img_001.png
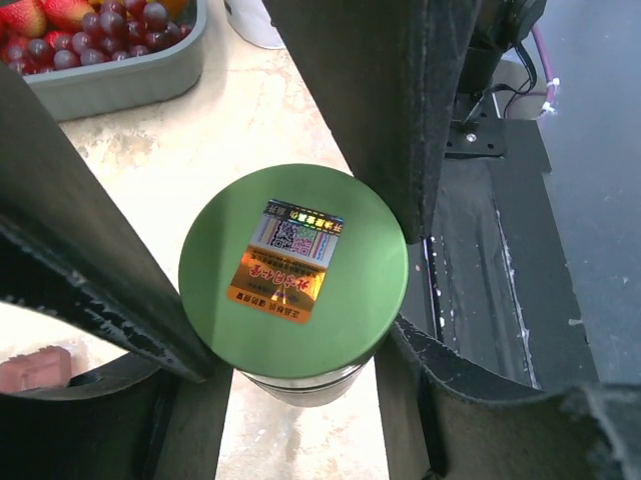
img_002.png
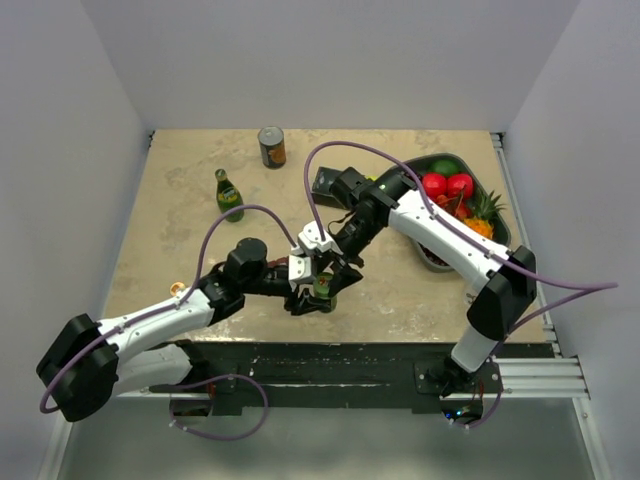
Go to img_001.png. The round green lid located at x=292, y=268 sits 8.5 centimetres from the camera.
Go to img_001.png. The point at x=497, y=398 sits 6.1 centimetres from the camera.
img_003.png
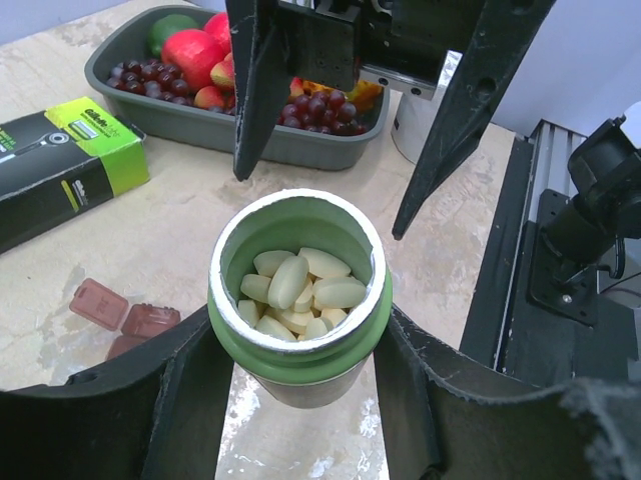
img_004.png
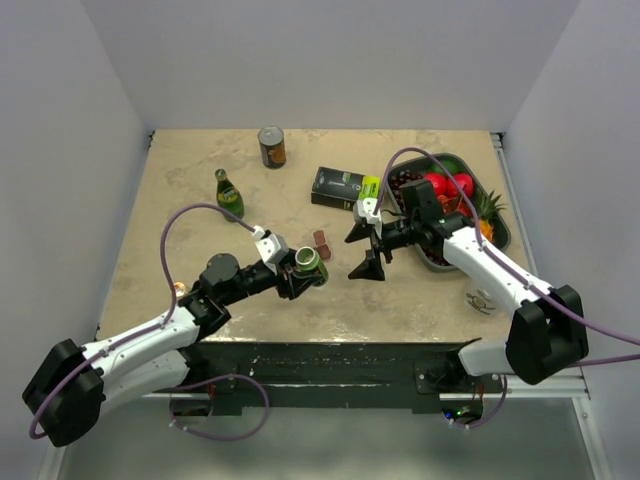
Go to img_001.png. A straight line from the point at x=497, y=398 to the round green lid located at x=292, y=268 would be 4.6 centimetres long.
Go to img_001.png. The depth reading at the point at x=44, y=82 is 31.2 centimetres.
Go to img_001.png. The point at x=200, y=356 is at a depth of 8.2 centimetres.
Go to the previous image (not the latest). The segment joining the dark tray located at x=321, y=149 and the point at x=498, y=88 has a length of 29.7 centimetres.
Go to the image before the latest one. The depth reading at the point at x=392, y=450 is 10.8 centimetres.
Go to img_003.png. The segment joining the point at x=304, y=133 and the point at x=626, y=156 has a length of 30.1 centimetres.
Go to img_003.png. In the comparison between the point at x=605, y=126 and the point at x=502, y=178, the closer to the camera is the point at x=605, y=126.
